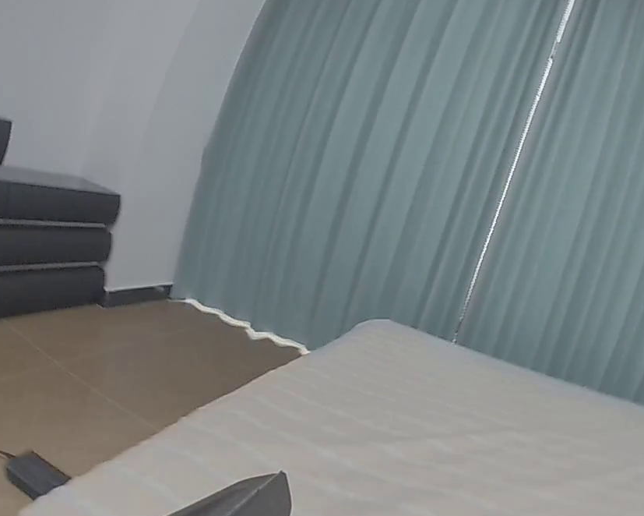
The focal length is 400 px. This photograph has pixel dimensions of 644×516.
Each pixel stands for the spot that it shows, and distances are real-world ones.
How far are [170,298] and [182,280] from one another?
0.148m

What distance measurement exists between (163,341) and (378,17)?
75.89 inches

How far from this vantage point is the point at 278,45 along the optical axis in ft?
7.442

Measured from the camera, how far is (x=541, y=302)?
1.717m

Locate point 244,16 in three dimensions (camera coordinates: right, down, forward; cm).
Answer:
(-51.3, -133.9, 221.4)

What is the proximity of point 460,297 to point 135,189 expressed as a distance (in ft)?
5.565

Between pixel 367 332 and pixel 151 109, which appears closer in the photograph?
pixel 367 332

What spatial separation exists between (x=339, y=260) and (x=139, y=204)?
41.85 inches

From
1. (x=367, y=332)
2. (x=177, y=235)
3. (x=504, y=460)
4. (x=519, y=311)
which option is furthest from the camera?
(x=177, y=235)

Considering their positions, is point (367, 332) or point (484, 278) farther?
point (484, 278)

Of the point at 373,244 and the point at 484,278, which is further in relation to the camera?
the point at 373,244

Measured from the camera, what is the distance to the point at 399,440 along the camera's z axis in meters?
0.734

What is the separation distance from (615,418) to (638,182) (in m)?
1.175

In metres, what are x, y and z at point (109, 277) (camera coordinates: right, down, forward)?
(-1.094, 0.083, 2.097)

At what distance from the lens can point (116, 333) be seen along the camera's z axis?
5.977ft

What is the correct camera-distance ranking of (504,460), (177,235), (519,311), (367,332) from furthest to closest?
1. (177,235)
2. (519,311)
3. (367,332)
4. (504,460)

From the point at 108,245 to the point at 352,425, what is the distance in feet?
5.745

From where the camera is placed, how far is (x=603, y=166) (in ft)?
5.197

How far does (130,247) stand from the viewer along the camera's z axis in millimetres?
2160

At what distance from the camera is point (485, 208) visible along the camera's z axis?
1815 mm

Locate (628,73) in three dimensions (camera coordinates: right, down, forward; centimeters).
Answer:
(143.0, -97.7, 151.7)

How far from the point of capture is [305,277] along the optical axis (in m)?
2.189

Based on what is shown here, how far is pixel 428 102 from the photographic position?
192.2cm
